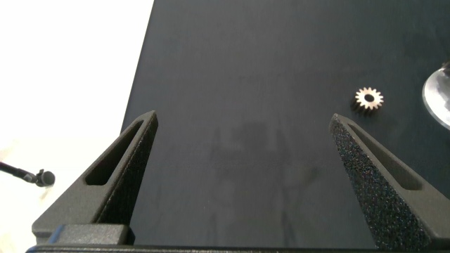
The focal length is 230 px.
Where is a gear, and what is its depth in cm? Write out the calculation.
Position in the image: (368, 101)
Edges: (355, 95), (379, 107)
Size in the image = sqrt((379 - 355)^2 + (107 - 95)^2) = 27 px
Actual size: about 4.1 cm
Distance from the camera = focal length * actual size / size in the image = 230 * 4.1 / 27 = 34.9 cm
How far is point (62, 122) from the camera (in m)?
0.46
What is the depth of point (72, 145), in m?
0.44
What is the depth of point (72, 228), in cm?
6.2
